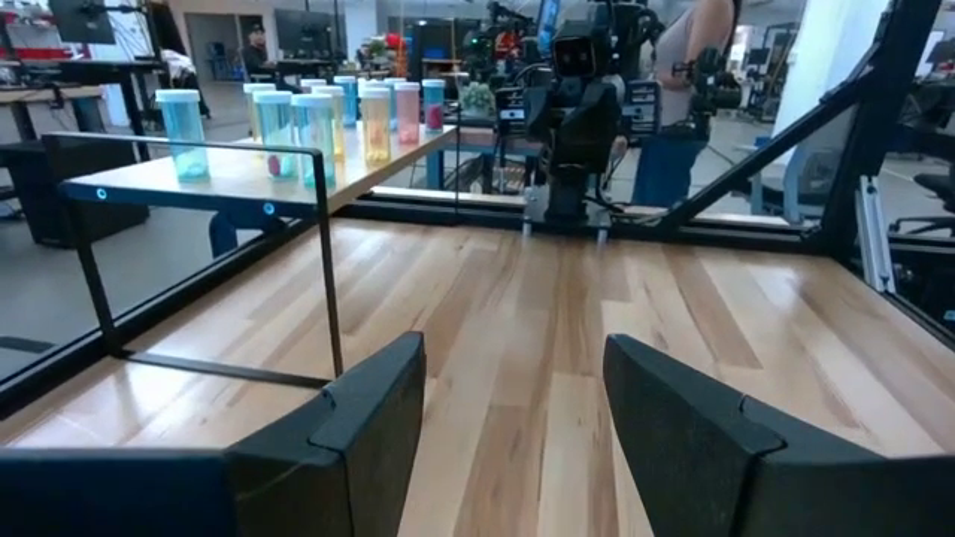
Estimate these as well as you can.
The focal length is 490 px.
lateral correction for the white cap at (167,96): Left
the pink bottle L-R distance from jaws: 88 mm left
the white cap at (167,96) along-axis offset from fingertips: 246 mm
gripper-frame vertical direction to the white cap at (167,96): Up
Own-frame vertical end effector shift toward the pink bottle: Up
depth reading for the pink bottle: 496 mm
